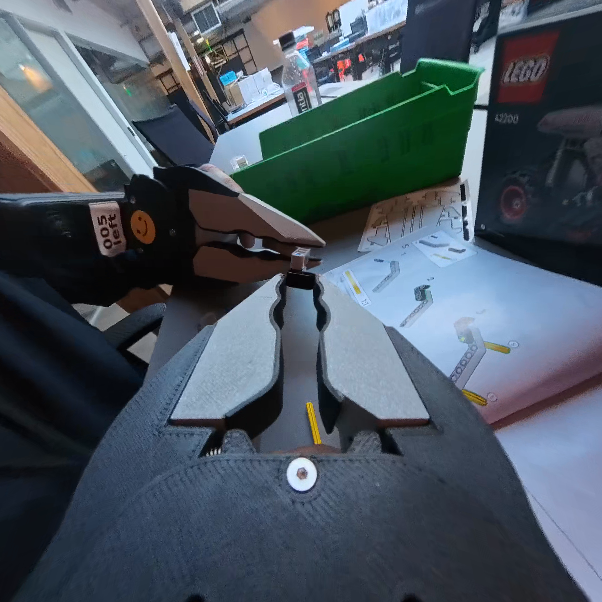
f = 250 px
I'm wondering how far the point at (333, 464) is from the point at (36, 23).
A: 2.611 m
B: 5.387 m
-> B
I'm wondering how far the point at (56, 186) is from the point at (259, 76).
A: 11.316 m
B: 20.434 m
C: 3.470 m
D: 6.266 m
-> C
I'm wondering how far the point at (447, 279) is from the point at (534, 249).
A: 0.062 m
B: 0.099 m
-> A
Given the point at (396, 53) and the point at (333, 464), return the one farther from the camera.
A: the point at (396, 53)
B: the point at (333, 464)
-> A
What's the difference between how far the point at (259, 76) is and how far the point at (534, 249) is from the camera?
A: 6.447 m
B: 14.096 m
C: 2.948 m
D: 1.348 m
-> C
